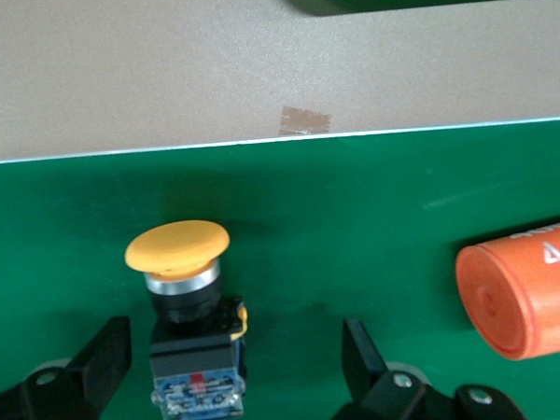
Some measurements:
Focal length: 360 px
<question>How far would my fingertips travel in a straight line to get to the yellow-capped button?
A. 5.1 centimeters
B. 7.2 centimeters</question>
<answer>A</answer>
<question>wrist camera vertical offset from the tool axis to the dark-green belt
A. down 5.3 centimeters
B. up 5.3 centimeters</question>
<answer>B</answer>
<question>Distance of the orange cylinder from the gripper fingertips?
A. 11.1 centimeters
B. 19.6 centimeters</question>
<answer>A</answer>
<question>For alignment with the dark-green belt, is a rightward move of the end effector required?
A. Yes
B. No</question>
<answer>A</answer>
